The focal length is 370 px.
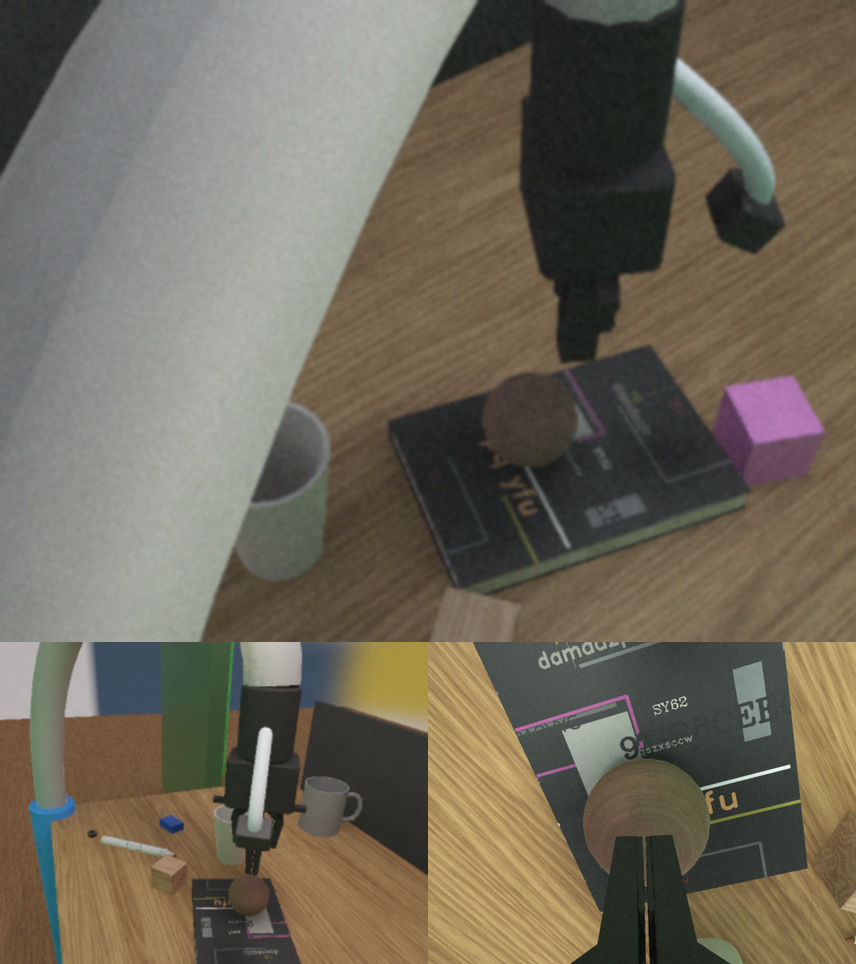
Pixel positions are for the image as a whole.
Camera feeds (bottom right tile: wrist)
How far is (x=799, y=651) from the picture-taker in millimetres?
178

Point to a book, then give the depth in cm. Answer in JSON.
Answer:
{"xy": [662, 713], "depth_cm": 17.4}

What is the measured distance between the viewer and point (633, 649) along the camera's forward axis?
16.0 cm

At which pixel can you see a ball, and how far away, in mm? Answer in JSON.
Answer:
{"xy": [646, 810], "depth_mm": 142}

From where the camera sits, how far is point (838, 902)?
0.206 m

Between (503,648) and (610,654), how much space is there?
0.153ft

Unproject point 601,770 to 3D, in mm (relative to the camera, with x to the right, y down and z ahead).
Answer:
(-20, -16, 188)

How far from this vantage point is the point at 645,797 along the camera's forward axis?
0.143m

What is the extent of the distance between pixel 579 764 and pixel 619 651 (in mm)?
57

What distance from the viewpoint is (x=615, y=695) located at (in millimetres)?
170

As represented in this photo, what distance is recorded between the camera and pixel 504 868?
0.242 meters

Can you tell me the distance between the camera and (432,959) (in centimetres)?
28.6

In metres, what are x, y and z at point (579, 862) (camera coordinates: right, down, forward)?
(-0.036, 0.034, 0.217)

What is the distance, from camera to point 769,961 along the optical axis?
28.4 cm
